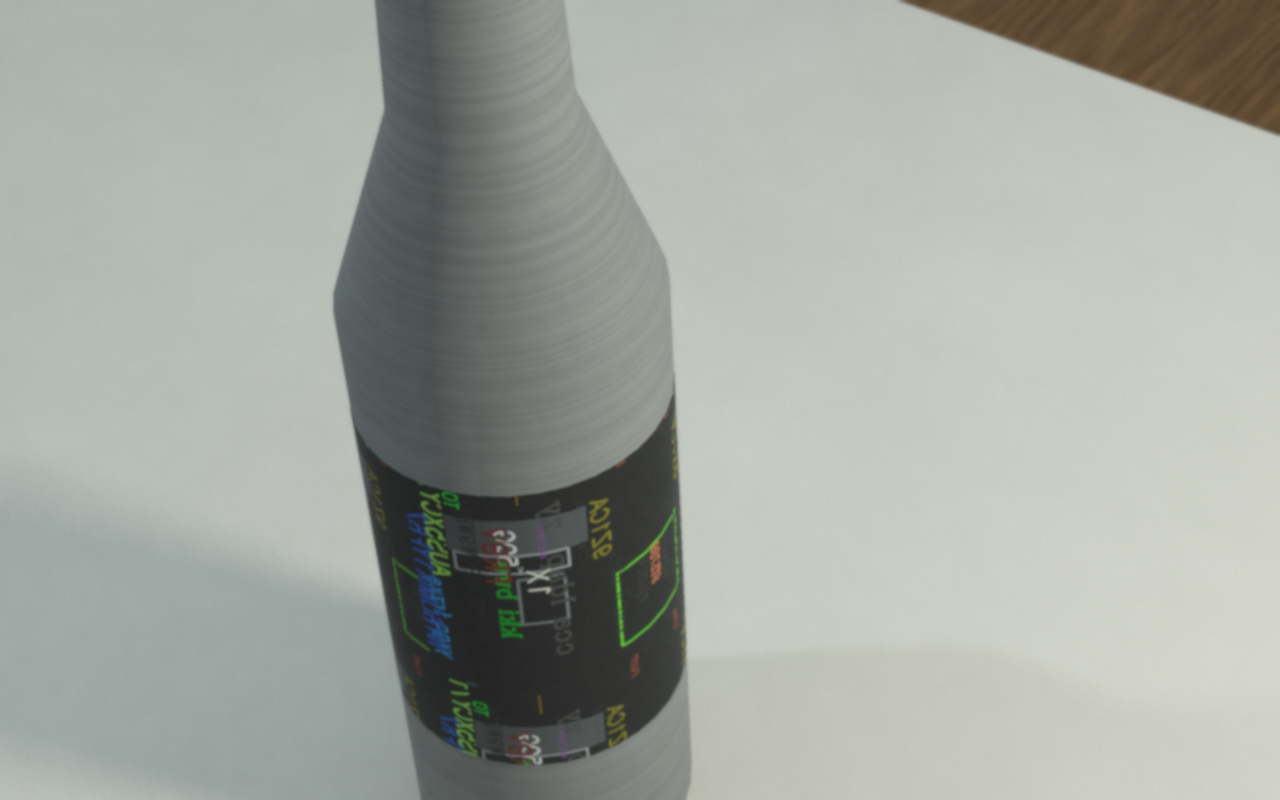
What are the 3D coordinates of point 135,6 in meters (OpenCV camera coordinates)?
(-0.165, -0.129, 0.726)

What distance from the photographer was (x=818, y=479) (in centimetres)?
55.0

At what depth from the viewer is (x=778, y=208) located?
63.2 cm

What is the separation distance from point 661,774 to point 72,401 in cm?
21.2

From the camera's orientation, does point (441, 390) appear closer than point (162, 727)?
Yes

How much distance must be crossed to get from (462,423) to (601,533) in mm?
39

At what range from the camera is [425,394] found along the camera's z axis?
14.74 inches

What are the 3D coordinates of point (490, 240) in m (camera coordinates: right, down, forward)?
(-0.024, -0.026, 0.361)

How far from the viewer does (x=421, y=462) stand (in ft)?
1.269

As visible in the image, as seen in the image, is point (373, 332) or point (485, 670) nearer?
point (373, 332)

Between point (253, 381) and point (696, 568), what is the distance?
0.137 meters

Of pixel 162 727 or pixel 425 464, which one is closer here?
pixel 425 464

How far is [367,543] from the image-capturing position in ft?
1.774

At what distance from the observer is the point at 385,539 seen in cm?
41.4

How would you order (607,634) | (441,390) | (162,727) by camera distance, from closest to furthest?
(441,390) < (607,634) < (162,727)

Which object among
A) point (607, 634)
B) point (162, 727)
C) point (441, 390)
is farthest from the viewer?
point (162, 727)

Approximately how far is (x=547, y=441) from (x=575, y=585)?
0.037 meters

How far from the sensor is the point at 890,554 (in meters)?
0.531

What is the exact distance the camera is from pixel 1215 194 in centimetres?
62.7

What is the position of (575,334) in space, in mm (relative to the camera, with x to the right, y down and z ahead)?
(-11, -11, 371)

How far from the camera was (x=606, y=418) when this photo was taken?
384mm

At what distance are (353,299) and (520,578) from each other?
6.0cm

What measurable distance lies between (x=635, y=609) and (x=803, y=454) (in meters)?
0.146
